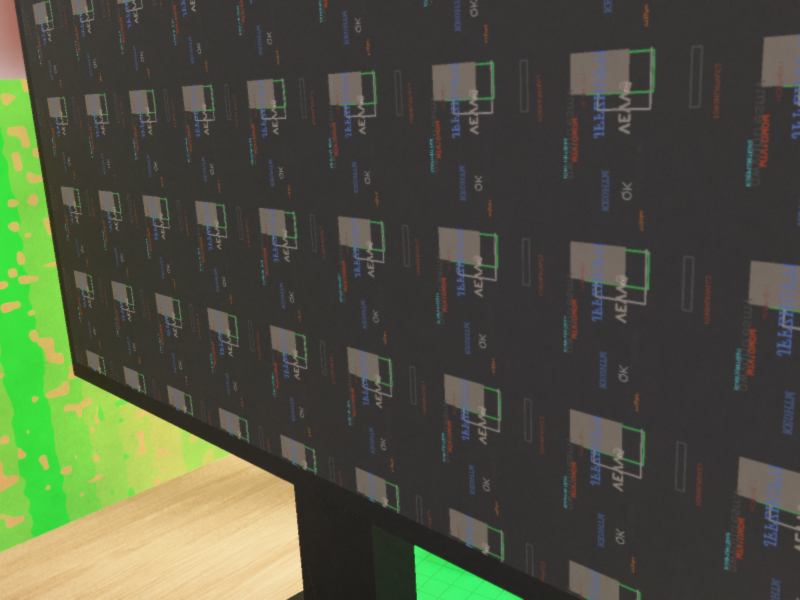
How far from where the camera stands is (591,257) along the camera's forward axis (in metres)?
0.227

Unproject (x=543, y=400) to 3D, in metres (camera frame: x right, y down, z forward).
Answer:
(0.045, 0.031, 0.251)

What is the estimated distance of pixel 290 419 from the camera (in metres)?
0.356

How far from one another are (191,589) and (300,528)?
190 mm

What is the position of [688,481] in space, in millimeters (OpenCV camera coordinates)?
(79, 50, 220)

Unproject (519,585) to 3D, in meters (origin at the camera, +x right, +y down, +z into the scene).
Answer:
(0.041, 0.098, 0.276)

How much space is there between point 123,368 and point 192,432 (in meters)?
0.076

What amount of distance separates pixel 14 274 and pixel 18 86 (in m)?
0.144

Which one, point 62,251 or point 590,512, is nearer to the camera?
point 590,512

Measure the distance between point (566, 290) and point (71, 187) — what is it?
1.131ft

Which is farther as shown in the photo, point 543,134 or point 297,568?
point 297,568

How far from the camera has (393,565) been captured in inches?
14.19

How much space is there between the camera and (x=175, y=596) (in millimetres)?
527

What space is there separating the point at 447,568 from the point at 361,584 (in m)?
0.194

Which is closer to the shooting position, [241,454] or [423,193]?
[423,193]

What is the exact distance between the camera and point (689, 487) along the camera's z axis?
0.722ft

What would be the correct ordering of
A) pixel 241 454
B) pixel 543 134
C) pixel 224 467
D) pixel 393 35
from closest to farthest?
pixel 543 134, pixel 393 35, pixel 241 454, pixel 224 467

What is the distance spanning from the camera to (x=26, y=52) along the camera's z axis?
1.574 ft

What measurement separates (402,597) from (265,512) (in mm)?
283

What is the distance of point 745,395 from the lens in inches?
8.00

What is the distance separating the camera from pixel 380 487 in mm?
320

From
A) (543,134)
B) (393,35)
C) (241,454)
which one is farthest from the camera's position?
(241,454)

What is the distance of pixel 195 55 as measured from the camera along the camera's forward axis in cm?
35.0
